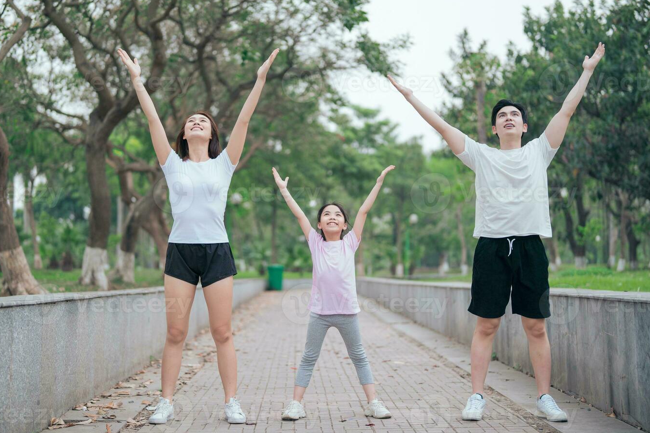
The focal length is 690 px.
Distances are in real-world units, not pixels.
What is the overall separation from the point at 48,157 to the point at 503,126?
64.5 ft

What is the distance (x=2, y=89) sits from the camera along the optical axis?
50.5 ft

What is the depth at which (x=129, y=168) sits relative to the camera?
20.2m

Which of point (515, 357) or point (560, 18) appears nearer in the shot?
point (515, 357)

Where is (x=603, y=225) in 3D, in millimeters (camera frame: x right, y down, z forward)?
(18377, 607, 45363)

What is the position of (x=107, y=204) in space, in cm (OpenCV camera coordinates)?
(-472, -26, 1509)

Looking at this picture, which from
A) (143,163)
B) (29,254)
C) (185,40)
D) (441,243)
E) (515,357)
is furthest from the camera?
(441,243)

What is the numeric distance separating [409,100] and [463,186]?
97.3 feet

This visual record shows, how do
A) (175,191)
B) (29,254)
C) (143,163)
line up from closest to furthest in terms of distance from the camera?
(175,191) → (143,163) → (29,254)

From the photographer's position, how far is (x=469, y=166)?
17.0 ft

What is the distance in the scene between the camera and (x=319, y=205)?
41692 millimetres

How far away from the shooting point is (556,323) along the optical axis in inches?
241

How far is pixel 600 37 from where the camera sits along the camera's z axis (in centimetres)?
1982

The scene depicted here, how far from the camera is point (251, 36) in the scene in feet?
56.3

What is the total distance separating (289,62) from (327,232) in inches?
515

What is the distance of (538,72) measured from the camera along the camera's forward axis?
72.1 ft

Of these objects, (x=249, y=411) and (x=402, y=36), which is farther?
(x=402, y=36)

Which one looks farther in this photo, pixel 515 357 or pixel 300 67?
pixel 300 67

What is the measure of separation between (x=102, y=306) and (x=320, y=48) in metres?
13.0

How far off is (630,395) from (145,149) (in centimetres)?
2209

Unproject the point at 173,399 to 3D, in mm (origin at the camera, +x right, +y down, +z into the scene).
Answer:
(-1194, 1438, 5477)

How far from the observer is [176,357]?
195 inches

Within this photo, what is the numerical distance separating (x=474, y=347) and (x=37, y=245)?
30.2 meters
